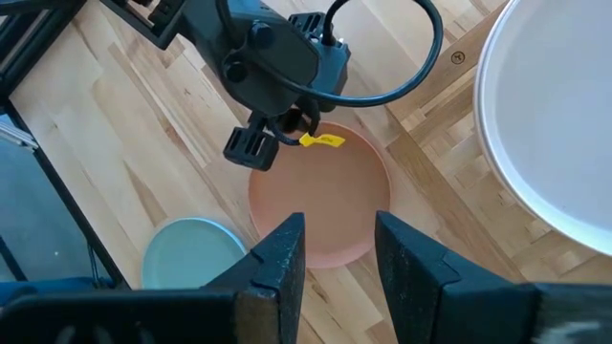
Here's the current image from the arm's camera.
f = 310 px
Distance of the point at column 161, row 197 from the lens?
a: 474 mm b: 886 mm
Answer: a: 474 mm
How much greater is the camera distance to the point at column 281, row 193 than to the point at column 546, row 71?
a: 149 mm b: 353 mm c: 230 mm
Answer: c: 230 mm
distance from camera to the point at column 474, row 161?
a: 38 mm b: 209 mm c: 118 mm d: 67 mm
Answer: b: 209 mm
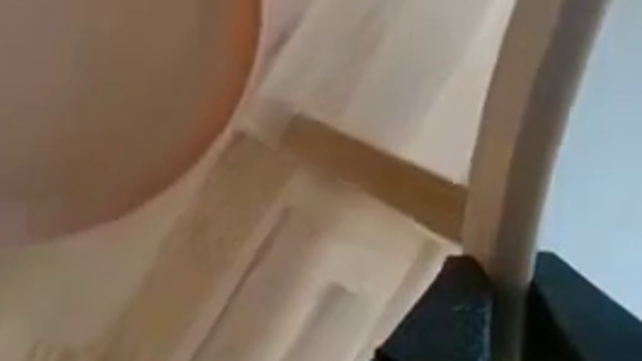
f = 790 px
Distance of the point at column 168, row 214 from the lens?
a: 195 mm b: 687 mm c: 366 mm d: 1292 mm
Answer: c: 366 mm
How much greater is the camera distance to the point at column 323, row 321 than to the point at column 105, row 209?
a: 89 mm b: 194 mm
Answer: a: 89 mm
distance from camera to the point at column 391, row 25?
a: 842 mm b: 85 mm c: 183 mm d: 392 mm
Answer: d: 392 mm
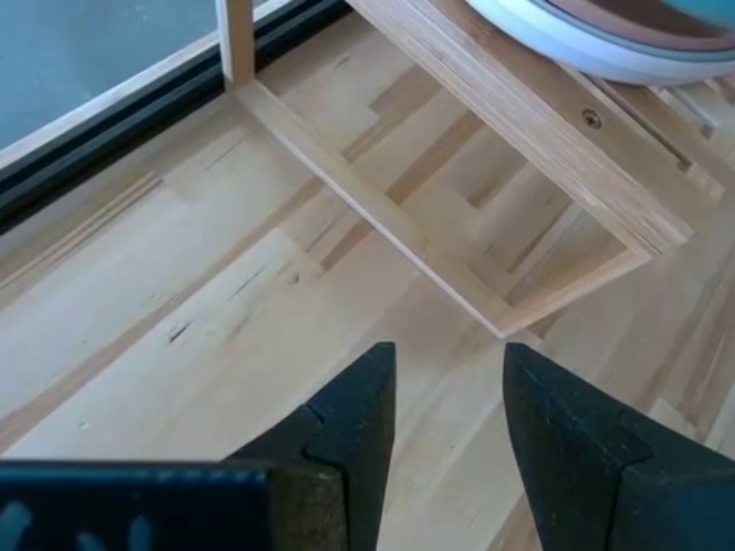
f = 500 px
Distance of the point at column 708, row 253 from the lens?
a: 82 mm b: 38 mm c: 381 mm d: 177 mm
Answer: c: 381 mm
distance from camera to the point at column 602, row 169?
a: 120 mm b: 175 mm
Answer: b: 175 mm
